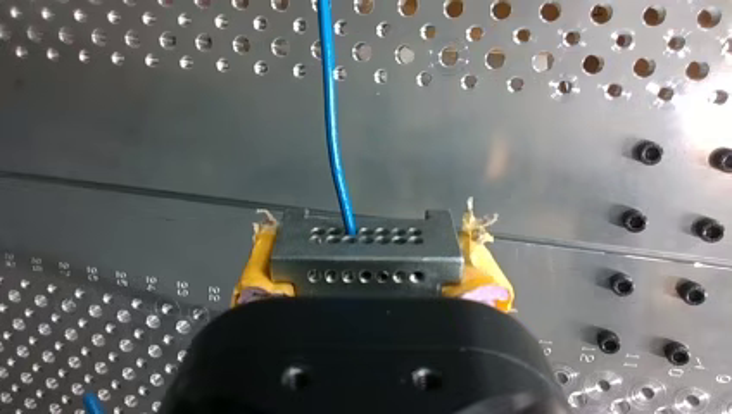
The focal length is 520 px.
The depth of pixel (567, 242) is 24.1 cm.
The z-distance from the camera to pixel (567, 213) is 23.7 cm.
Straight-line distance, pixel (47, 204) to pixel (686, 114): 33.5 cm.
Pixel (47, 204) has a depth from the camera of 30.6 cm.
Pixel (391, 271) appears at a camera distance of 11.4 cm.
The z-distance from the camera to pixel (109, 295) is 31.4 cm.
